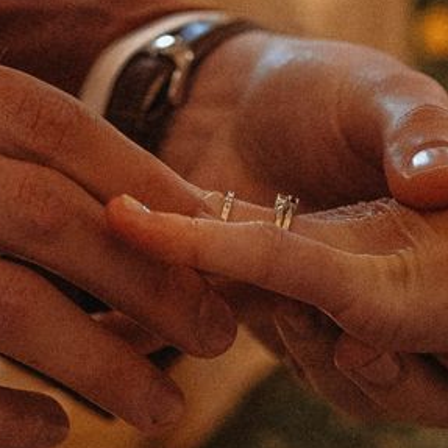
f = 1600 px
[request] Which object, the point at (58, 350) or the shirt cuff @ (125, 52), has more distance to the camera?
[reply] the shirt cuff @ (125, 52)
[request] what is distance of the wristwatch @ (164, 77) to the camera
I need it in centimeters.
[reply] 47.9 cm
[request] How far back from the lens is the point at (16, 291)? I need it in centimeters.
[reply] 36.9 cm
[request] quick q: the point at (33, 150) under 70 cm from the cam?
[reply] yes
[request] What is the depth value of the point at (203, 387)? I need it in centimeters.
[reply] 60.8 cm
